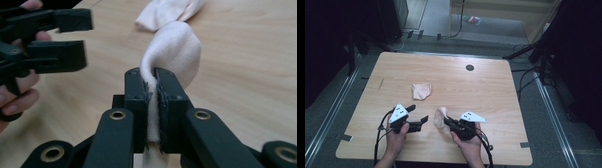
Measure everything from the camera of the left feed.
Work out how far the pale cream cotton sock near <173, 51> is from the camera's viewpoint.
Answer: The estimated depth of the pale cream cotton sock near <173, 51> from the camera is 11.6 centimetres.
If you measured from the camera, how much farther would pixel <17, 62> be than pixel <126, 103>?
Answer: Compared with pixel <126, 103>, pixel <17, 62> is farther from the lens by 5.4 centimetres.
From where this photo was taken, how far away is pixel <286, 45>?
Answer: Along the camera's viewing axis, pixel <286, 45> is 21.2 centimetres out.
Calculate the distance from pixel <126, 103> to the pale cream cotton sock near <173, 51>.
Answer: From pixel <126, 103> to the pale cream cotton sock near <173, 51> it is 5.3 centimetres.
